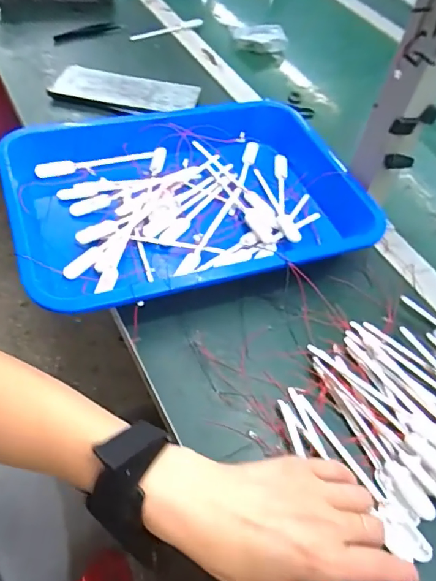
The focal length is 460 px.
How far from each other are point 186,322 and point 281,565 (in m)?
0.229

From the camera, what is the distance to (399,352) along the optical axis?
436 mm

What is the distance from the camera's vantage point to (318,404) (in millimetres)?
391

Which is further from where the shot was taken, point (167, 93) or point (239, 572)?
point (167, 93)

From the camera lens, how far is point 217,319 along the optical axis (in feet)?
1.439

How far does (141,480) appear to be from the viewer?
10.46 inches

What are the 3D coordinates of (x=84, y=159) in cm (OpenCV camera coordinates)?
(-15.8, -15.4, 54.4)

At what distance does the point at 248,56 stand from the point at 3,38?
0.398 m

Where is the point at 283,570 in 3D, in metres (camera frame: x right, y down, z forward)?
(0.038, 0.162, 0.256)

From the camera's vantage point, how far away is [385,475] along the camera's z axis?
1.163 feet

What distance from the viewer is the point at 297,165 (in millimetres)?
602

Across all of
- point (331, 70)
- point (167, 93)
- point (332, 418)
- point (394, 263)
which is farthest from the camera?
point (331, 70)

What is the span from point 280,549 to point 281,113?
19.50 inches

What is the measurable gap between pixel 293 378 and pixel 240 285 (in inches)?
4.60

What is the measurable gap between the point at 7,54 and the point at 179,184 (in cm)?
39.0

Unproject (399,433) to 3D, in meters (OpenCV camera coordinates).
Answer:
(0.145, 0.116, 0.370)

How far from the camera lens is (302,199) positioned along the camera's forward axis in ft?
1.811

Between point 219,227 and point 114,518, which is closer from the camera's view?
point 114,518

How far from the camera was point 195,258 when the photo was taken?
47.1 centimetres

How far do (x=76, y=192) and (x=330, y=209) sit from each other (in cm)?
28.9

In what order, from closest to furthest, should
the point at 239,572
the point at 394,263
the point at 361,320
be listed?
the point at 239,572, the point at 361,320, the point at 394,263

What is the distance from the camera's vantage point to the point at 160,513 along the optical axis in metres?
0.260

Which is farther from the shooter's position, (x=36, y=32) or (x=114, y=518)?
(x=36, y=32)
